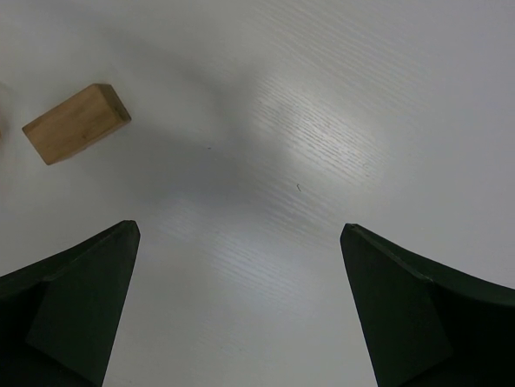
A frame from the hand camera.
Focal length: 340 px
- If the hand keeps moving straight where it points, how far until the fingertips are level with the tan block seen at 76,123? Reply in plain English.
- To be level with the tan block seen at 76,123, the gripper must still advance 9.4 centimetres.
- Is the tan block seen at 76,123 right of the gripper or left of it? Reply in plain English.
- From the hand's current position, the tan block seen at 76,123 is to the left.
